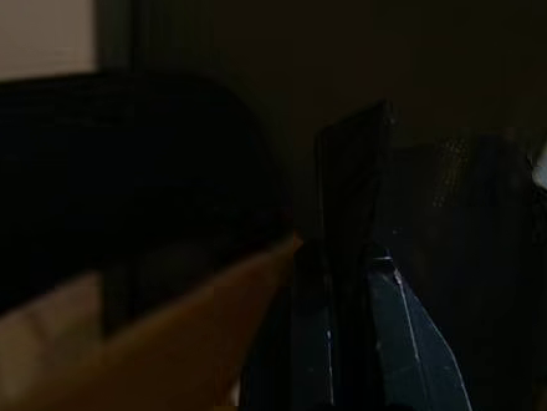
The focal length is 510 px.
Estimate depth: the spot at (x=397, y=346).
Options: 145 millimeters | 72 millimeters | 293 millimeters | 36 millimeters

72 millimeters

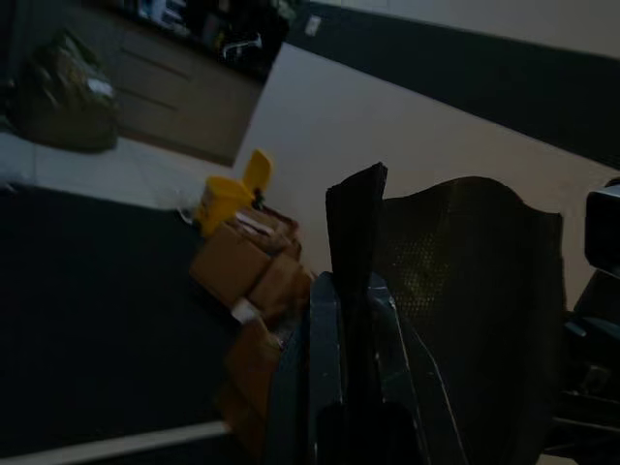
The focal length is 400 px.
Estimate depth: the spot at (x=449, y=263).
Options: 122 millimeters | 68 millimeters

122 millimeters

